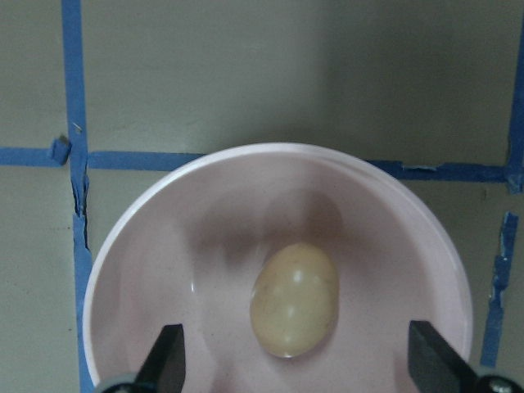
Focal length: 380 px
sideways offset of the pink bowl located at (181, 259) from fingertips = 5.6 centimetres left.
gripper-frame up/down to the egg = 0.3 centimetres up.
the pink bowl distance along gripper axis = 3.9 centimetres.
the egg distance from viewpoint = 17.6 centimetres.
